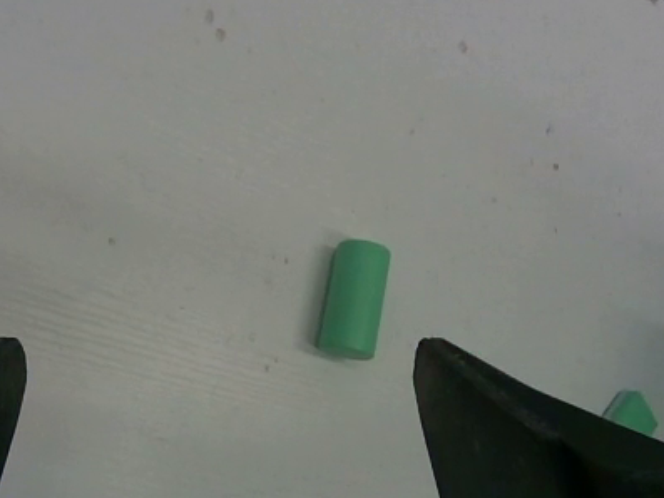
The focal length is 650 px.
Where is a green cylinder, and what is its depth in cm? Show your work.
Pixel: (347, 328)
Edge pixels: (344, 357), (365, 240)
Span in the image = √((365 - 344)² + (357 - 240)²) = 119 px
Actual span ≈ 6.2 cm
Depth = focal length · actual span / span in the image = 650 · 6.2 / 119 = 33.9 cm
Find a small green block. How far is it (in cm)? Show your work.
Pixel: (629, 411)
Edge pixels: (611, 401), (654, 418)
Span in the image = √((654 - 611)² + (418 - 401)²) = 46 px
Actual span ≈ 3.0 cm
Depth = focal length · actual span / span in the image = 650 · 3.0 / 46 = 42.4 cm
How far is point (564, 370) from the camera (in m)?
0.43
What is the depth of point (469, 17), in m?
0.44
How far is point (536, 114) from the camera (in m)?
0.45
